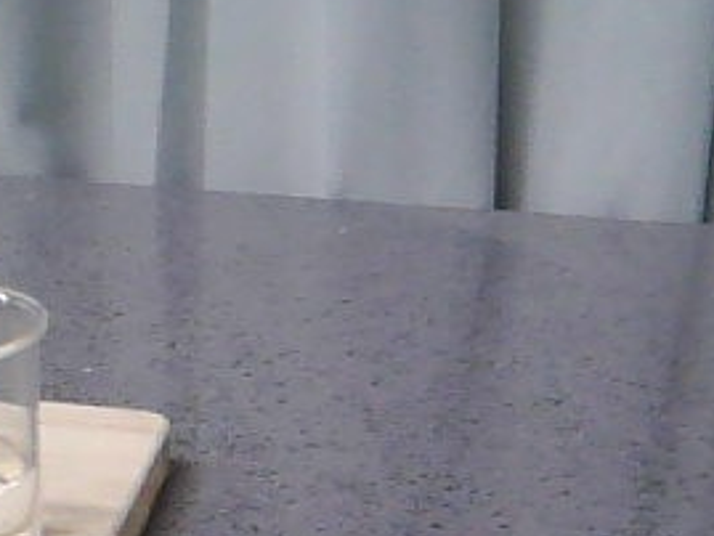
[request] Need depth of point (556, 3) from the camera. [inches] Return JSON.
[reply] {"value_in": 27.3}
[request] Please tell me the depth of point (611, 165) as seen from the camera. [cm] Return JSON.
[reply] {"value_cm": 70.4}
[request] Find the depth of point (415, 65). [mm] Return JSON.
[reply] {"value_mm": 689}
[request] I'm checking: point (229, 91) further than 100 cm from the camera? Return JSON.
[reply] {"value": false}
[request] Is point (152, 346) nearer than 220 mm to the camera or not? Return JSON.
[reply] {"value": false}
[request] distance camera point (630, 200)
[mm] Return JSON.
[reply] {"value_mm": 707}
